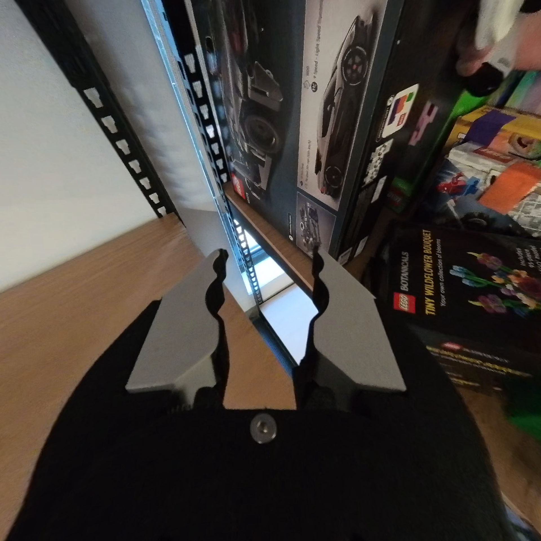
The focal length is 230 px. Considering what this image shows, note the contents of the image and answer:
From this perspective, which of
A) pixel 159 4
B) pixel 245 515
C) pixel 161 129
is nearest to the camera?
pixel 245 515

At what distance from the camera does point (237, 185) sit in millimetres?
419

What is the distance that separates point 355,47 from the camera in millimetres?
144

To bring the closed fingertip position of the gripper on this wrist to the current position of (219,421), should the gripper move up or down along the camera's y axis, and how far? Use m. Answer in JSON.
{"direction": "down", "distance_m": 0.049}

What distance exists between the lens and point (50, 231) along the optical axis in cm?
36.1

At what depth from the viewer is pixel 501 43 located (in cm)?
17.8

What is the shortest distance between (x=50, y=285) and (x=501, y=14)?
1.859ft

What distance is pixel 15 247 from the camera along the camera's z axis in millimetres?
350

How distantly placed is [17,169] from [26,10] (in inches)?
6.68

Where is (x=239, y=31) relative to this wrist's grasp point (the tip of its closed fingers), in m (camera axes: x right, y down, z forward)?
(-0.028, -0.208, 0.058)

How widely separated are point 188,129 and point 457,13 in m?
0.353

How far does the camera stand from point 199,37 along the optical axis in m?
0.270

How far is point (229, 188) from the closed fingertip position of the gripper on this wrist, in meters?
0.355

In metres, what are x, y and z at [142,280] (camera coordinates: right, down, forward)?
(-0.200, 0.016, 0.353)

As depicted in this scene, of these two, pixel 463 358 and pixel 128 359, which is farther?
pixel 463 358

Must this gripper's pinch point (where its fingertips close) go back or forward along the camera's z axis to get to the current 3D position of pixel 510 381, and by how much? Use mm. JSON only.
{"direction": "forward", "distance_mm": 31}

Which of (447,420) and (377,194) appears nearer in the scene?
(447,420)

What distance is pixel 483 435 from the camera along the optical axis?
0.214 meters

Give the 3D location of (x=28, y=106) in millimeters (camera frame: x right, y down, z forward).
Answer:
(-283, -192, 266)

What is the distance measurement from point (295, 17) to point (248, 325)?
0.951ft

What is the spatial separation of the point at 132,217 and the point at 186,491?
18.33 inches

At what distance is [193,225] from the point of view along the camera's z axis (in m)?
0.503

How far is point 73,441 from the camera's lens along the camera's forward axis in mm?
52

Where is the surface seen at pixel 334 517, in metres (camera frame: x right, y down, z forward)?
(0.011, 0.042, 0.039)

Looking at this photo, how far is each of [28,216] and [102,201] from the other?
0.096 meters

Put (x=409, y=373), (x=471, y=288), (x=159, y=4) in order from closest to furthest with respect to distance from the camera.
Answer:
1. (x=409, y=373)
2. (x=471, y=288)
3. (x=159, y=4)
